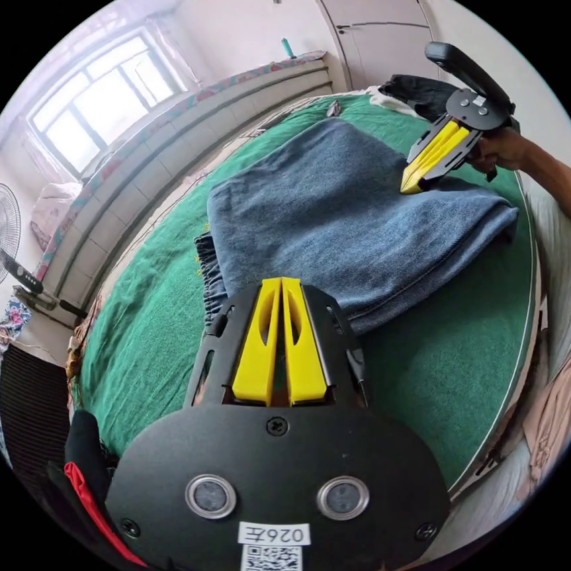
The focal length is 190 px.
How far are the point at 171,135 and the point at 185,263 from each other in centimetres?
132.3

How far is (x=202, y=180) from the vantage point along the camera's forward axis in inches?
23.28

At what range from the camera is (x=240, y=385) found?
0.209 ft

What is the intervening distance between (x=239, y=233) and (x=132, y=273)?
0.439 meters

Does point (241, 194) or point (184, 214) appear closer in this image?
point (241, 194)

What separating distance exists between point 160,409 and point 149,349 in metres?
0.122

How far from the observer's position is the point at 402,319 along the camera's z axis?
181 mm

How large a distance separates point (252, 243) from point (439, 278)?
0.222 metres

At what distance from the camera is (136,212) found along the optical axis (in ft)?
3.419

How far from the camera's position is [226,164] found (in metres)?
0.526

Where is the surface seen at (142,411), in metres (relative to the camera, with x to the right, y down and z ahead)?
(-0.272, 0.242, 0.242)

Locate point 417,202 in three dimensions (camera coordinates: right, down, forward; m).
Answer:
(0.166, -0.104, 0.185)

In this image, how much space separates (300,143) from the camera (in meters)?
0.290

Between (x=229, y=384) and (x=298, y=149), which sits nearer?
(x=229, y=384)

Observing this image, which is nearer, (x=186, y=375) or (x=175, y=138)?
(x=186, y=375)

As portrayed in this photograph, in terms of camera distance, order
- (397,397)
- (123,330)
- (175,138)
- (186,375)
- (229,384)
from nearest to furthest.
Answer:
(229,384), (397,397), (186,375), (123,330), (175,138)

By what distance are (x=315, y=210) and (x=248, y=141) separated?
67.6 centimetres

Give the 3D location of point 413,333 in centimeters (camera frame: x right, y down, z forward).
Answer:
(14.0, 5.2, 17.1)

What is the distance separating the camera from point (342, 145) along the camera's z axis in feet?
0.856

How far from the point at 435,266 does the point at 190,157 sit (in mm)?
1661

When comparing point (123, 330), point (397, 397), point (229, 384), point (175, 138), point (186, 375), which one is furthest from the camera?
point (175, 138)

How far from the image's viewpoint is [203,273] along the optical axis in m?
0.249

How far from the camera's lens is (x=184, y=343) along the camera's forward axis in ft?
0.885
